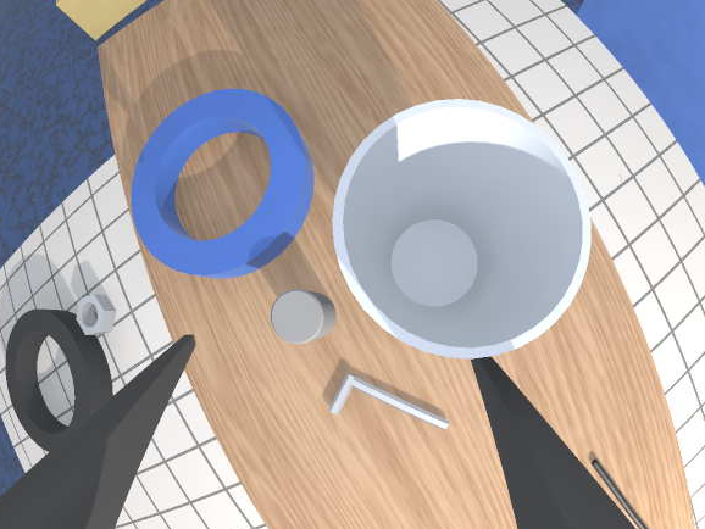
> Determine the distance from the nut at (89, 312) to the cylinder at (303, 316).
~17.0 centimeters.
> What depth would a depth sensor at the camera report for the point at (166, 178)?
~22.2 centimeters.
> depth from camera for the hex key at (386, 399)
~19.9 centimeters.
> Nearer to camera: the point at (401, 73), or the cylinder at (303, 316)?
The cylinder at (303, 316).
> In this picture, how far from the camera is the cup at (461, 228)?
~20.5 centimeters.
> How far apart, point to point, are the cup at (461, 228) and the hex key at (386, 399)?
~10.1 centimeters.
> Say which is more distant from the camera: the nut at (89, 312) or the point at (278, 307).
The nut at (89, 312).
